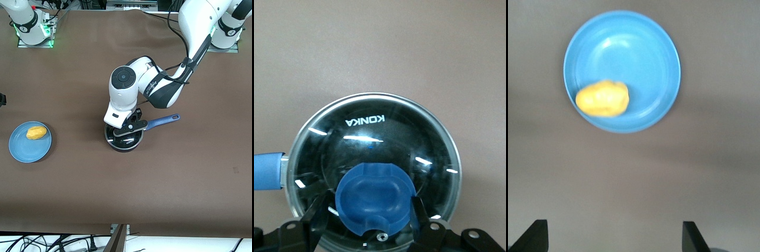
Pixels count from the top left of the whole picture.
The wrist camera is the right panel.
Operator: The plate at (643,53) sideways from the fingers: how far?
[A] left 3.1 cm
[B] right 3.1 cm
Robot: [B]
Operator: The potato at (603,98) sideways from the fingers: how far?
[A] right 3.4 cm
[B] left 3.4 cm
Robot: [B]
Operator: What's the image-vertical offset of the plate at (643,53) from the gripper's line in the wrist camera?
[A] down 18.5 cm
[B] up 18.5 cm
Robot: [B]
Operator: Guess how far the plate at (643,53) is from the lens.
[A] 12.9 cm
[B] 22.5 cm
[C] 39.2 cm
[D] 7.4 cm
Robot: [C]
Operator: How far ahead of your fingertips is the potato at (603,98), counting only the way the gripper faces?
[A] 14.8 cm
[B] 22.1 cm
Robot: [B]
